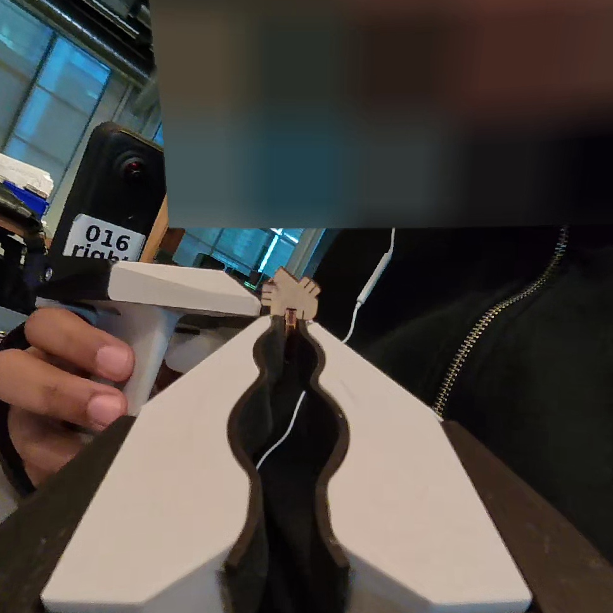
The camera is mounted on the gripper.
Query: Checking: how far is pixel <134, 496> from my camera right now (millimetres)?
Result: 75
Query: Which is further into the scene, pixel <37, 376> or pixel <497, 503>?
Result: pixel <37, 376>
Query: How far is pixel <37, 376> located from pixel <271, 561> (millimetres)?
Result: 133
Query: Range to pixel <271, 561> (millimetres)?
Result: 229
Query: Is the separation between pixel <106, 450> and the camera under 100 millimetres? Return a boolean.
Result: True
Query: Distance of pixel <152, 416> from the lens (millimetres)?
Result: 92
